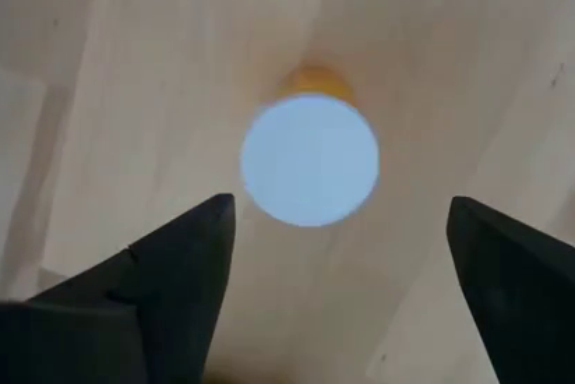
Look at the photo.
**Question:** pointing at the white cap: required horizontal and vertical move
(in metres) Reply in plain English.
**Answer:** Roughly 0.008 meters to the left and 0.000 meters up.

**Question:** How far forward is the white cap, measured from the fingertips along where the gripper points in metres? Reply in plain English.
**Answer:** About 0.037 meters, forward only.

